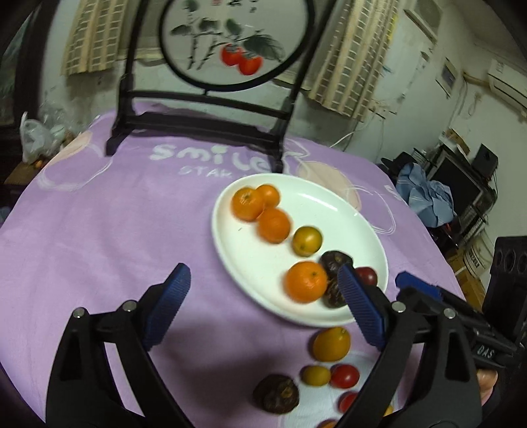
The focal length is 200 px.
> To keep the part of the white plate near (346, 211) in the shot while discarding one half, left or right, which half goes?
Left.
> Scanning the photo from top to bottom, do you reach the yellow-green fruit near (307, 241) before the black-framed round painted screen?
No.
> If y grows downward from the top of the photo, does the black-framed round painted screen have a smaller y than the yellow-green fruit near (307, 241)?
Yes.
